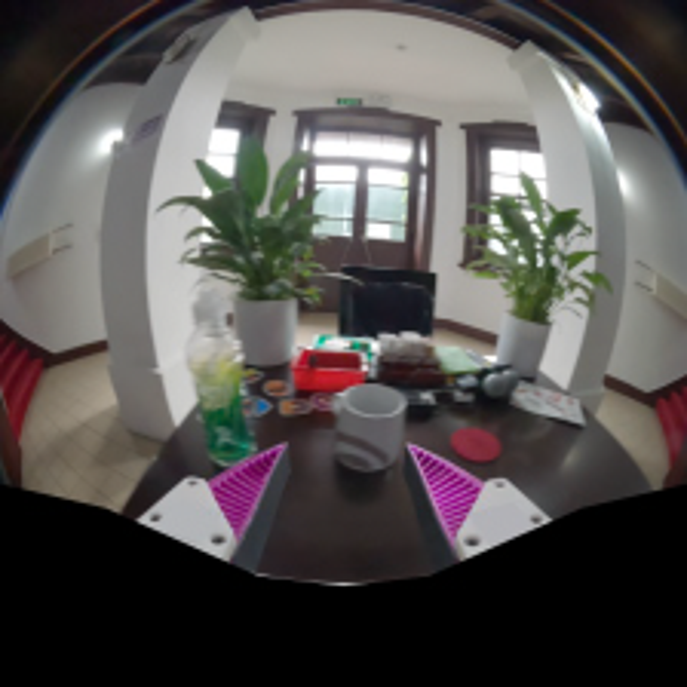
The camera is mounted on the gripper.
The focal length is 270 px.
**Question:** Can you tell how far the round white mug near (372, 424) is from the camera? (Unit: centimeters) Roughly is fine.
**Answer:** 27 cm

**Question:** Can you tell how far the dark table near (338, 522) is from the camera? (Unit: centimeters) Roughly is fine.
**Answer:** 23 cm

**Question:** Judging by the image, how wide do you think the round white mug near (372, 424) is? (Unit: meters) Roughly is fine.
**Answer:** 0.08 m

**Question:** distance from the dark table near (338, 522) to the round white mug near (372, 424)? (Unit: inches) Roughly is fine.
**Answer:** 4 in

